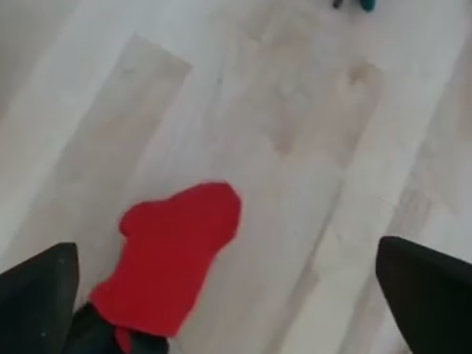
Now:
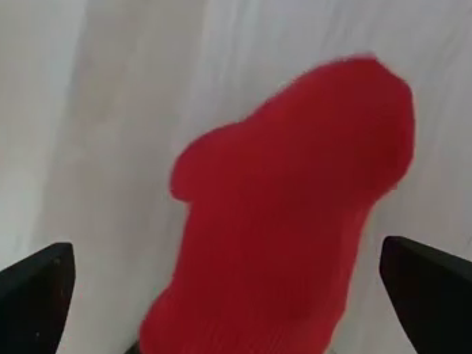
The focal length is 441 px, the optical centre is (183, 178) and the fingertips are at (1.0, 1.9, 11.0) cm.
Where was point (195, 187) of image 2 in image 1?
[134, 230]
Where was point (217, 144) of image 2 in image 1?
[149, 209]
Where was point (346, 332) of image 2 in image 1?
[188, 332]
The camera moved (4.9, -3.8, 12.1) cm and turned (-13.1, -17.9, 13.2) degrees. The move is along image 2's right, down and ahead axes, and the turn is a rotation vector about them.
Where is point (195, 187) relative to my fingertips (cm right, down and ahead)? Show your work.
Same point in image 1: (134, 230)
Lens distortion: small
Without the rotation = (134, 230) rotated by (13.1, 17.9, -13.2) degrees = (274, 123)
Disparity in x = 274 - 195 = 79 px
Pixels from centre = 274 - 183 = 91 px
Depth = (focal length * move right - pixels from centre * move ahead) / disparity = (441 * 4.9 - 91 * 12.1) / 79 = (2160.9 - 1101.1) / 79 = 1059.8 / 79 = 13.4 cm
Right of the camera = (x - centre x) * depth / focal length = (195 - 183) * 13.4 / 441 = 0.4 cm
Down from the camera = (y - centre y) * depth / focal length = (187 - 178) * 13.4 / 441 = 0.3 cm
From the fingertips = (right, down, depth) - fingertips = (0.4, 0.3, 13.4) - (1.0, 1.9, 11.0) = (-0.6, -1.6, 2.4) cm
Would closing now pinch that exact spot? no
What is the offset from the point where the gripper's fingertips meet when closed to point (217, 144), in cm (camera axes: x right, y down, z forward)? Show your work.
Same point in image 1: (149, 209)
Lens distortion: small
Without the rotation = (149, 209) rotated by (13.1, 17.9, -13.2) degrees = (285, 98)
Disparity in x = 285 - 217 = 68 px
Pixels from centre = 285 - 183 = 102 px
Depth = (focal length * move right - pixels from centre * move ahead) / disparity = (441 * 4.9 - 102 * 12.1) / 68 = (2160.9 - 1234.2) / 68 = 926.7 / 68 = 13.6 cm
Right of the camera = (x - centre x) * depth / focal length = (217 - 183) * 13.6 / 441 = 1.0 cm
Down from the camera = (y - centre y) * depth / focal length = (144 - 178) * 13.6 / 441 = -1.0 cm
From the fingertips = (right, down, depth) - fingertips = (1.0, -1.0, 13.6) - (1.0, 1.9, 11.0) = (0.0, -2.9, 2.6) cm
Would closing now pinch that exact spot? no
